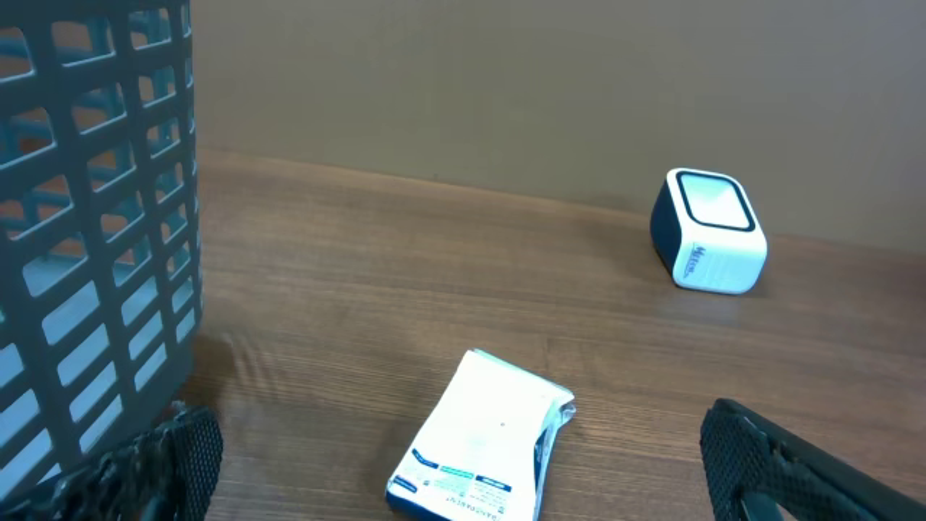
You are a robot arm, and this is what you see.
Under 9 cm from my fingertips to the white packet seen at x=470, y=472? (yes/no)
No
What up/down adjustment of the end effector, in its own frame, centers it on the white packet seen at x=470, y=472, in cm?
Down: 13.9 cm
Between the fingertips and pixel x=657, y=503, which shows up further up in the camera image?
The fingertips
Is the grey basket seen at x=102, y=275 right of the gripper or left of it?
Left
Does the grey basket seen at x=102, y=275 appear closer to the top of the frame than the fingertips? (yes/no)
Yes
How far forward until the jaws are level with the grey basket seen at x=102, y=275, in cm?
9.6 cm
